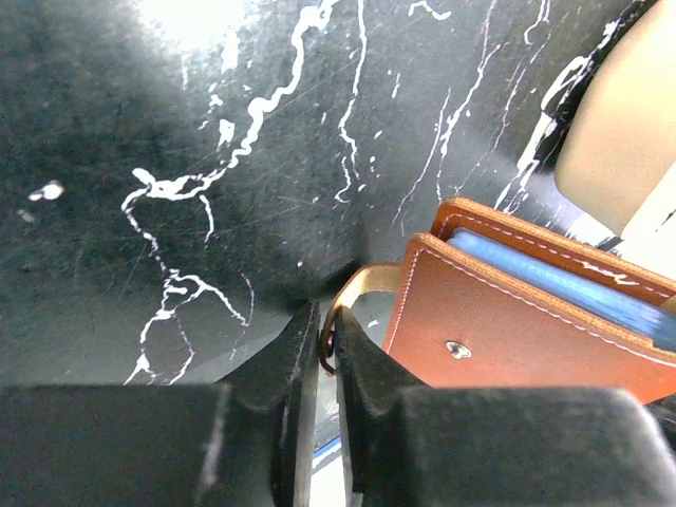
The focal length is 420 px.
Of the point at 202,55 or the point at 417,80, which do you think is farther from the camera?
the point at 417,80

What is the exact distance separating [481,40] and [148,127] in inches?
3.36

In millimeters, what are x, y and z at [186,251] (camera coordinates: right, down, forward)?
(-33, -1, 95)

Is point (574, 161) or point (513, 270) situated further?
point (574, 161)

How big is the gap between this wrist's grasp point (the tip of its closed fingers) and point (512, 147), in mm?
95

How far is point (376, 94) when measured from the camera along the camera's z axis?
9.7cm

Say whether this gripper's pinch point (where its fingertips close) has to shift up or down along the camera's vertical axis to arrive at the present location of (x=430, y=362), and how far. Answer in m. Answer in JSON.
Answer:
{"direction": "down", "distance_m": 0.019}

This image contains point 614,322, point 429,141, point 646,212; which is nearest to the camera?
point 614,322

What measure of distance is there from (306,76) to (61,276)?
0.062 metres

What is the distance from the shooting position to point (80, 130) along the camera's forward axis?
6.4cm

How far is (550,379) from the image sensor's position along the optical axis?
0.114 meters

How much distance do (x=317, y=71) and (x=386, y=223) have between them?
6.6 centimetres

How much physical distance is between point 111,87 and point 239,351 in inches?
3.78

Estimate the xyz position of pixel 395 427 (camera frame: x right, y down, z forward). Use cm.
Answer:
(0.5, 1.3, 3.2)

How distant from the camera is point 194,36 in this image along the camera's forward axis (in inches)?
2.56

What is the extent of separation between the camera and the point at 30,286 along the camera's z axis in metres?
0.077

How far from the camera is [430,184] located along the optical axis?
0.140 metres

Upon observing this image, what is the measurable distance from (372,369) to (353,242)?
0.057m

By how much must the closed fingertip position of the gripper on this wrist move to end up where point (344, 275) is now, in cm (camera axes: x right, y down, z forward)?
(0.7, -1.2, -0.2)

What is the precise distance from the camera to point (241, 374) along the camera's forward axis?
83mm

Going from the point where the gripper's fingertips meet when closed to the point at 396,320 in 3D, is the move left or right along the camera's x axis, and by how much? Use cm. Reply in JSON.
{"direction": "right", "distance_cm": 2.4}

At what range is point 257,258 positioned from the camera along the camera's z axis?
0.367 ft

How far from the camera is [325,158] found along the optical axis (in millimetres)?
102

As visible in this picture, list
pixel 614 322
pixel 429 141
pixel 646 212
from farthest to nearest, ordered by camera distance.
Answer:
pixel 646 212
pixel 429 141
pixel 614 322

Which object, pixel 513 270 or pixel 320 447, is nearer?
pixel 513 270

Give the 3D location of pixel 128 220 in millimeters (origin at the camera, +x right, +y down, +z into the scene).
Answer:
(-39, -7, 80)
